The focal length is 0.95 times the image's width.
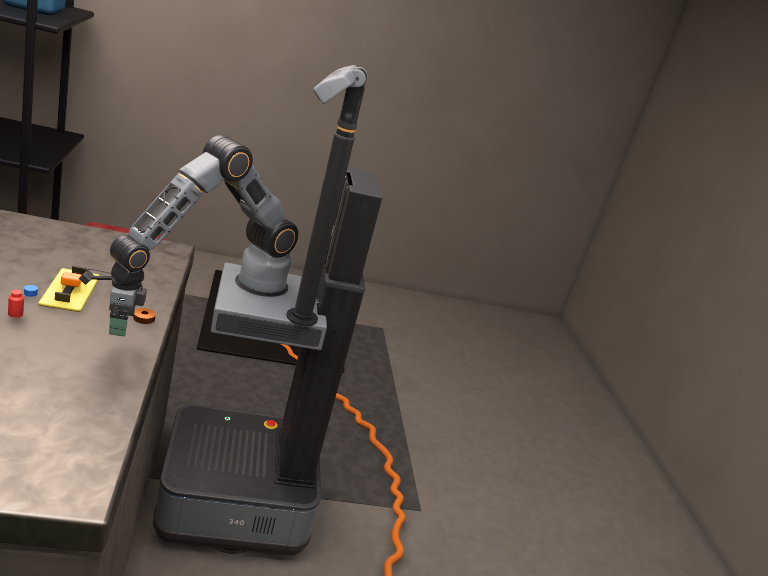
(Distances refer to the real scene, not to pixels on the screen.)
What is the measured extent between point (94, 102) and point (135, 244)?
2.505 m

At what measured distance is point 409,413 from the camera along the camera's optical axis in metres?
3.348

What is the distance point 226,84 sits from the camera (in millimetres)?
3907

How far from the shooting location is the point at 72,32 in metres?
3.714

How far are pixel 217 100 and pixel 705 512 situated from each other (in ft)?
10.213

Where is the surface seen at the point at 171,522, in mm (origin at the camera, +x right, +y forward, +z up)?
(-656, 2255, -724)

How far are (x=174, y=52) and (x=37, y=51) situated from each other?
2.245 ft

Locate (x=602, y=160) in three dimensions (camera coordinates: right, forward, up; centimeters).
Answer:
(129.3, 432.5, 75.5)

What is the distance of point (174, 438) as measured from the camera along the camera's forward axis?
7.925 ft

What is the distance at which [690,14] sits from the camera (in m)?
3.924

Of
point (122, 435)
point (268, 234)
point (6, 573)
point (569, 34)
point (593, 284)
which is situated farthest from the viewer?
point (593, 284)

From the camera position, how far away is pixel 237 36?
3805 mm

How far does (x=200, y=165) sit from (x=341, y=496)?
1.466 metres

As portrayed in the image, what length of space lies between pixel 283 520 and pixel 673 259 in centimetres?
240.5

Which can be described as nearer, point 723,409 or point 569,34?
point 723,409

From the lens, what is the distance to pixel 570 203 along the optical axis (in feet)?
14.525

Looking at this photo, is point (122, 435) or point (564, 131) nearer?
point (122, 435)

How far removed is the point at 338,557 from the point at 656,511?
58.95 inches

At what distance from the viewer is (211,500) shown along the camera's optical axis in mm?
2239

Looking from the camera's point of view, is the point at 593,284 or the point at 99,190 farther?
the point at 593,284

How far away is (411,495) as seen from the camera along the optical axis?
9.319 ft

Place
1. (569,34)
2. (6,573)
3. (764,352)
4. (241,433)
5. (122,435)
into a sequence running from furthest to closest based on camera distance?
1. (569,34)
2. (764,352)
3. (241,433)
4. (122,435)
5. (6,573)

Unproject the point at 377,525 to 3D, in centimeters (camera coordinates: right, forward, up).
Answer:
(-2.4, 265.1, -86.2)
